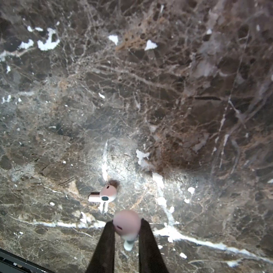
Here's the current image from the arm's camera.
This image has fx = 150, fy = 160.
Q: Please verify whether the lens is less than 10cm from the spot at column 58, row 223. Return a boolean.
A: false
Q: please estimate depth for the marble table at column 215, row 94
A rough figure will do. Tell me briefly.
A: 11cm or so.
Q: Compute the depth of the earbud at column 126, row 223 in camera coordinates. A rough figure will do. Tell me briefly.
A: I'd say 8cm.
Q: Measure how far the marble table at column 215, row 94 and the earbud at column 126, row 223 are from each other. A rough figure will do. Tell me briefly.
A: It's about 10cm.
